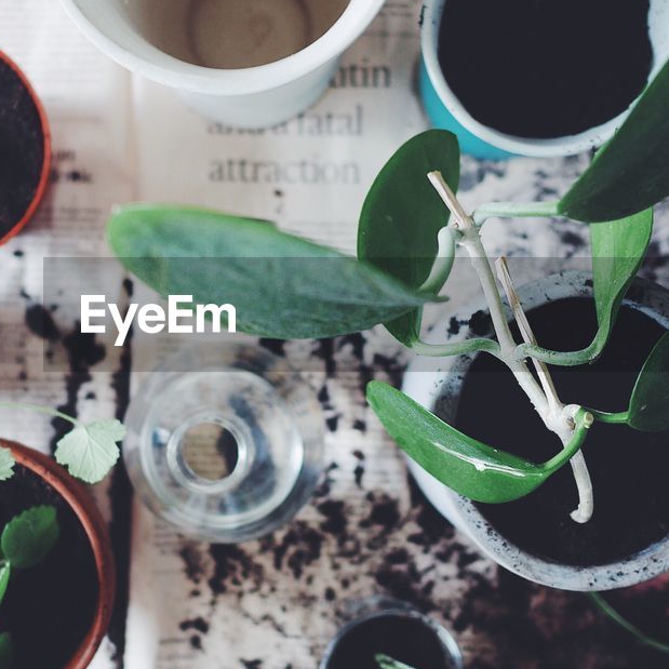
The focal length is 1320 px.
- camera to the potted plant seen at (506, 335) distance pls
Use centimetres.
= 44
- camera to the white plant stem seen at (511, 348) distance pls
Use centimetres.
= 44
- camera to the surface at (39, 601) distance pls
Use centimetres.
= 55
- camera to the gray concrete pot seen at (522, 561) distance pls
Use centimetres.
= 48
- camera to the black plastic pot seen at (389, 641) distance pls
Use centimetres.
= 58
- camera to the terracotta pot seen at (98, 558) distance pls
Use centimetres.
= 54
